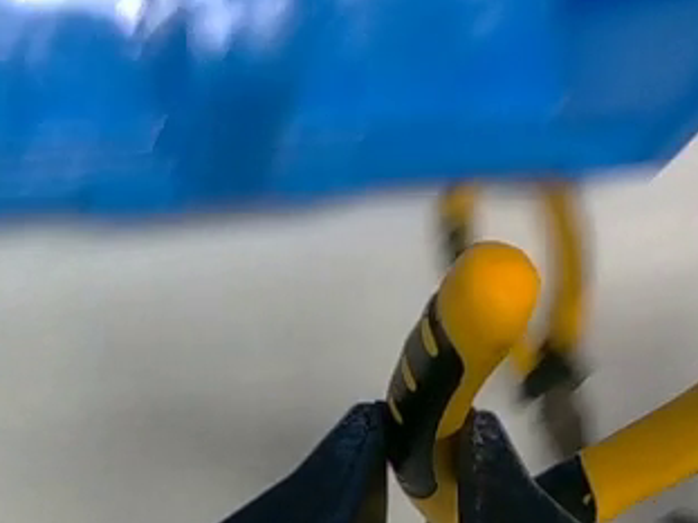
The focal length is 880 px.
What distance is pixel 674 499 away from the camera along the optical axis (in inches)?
15.82

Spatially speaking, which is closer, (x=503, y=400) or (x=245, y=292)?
(x=245, y=292)

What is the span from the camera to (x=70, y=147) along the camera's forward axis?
1.002ft

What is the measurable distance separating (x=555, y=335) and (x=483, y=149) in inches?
4.05

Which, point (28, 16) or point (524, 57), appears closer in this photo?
point (28, 16)

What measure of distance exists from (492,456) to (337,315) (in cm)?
23.1

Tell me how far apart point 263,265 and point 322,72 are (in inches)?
2.87

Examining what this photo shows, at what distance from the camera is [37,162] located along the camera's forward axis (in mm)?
294

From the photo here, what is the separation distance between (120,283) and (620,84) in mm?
189

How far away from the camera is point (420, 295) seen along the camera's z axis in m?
0.351

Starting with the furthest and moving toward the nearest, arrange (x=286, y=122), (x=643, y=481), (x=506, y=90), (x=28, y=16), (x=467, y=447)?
(x=506, y=90) → (x=286, y=122) → (x=28, y=16) → (x=643, y=481) → (x=467, y=447)

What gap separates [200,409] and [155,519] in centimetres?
4.5

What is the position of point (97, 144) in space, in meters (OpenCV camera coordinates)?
(-0.082, -0.038, 0.308)

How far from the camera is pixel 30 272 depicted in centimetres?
31.1

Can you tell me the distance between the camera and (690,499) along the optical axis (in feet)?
1.328

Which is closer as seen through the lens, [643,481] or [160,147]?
[643,481]

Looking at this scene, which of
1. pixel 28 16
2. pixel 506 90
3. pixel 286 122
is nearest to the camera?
pixel 28 16

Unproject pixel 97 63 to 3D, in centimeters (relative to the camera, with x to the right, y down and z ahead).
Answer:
(-8.1, -6.4, 30.5)

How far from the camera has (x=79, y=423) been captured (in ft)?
1.057

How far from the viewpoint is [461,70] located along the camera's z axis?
1.108 ft

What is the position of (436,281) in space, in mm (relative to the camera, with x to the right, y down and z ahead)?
(35, 8, 352)

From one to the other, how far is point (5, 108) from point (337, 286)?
12.7cm

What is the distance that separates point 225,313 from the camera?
0.331m
